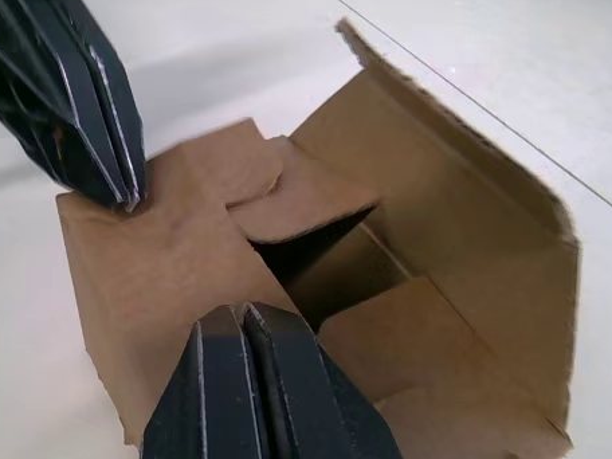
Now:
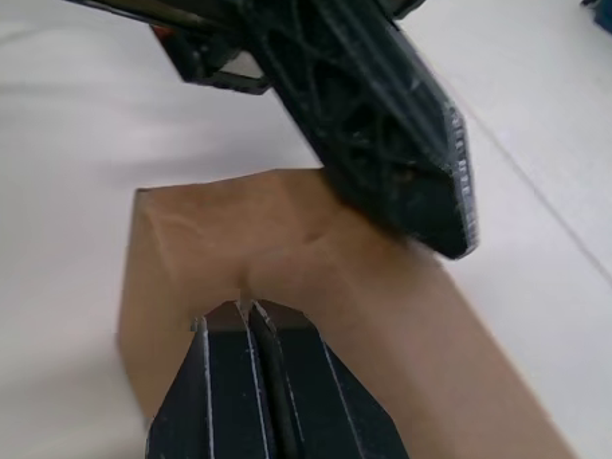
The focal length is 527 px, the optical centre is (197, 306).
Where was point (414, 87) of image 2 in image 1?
moved
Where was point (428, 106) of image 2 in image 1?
moved
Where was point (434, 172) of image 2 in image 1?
moved
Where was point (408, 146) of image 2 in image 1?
moved
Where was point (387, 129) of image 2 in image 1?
moved
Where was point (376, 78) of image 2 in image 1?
moved
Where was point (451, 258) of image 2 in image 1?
moved
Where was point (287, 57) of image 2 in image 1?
moved
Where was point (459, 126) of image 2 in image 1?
moved
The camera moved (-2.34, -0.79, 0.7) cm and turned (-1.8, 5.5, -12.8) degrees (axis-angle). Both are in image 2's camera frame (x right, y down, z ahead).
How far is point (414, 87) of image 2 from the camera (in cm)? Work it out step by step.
Match in image 1: it moved, so can't triangulate
Estimated depth ≈ 10.8 cm
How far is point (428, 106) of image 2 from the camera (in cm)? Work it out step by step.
Match in image 1: it moved, so can't triangulate
Estimated depth ≈ 10.8 cm
